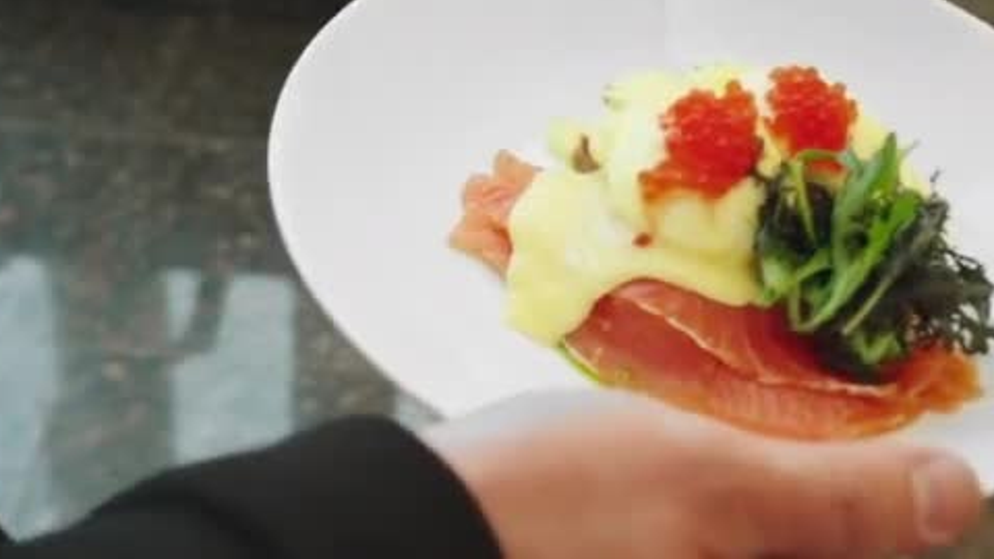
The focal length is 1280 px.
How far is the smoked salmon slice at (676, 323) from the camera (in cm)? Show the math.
Opposite edges: (464, 194), (955, 410)
Actual span ~ 25.0 cm
Apparent span = sqrt((955 - 464)**2 + (410 - 194)**2) = 536 px
Depth = focal length * actual span / apparent span = 1280 * 25.0 / 536 = 59.7 cm
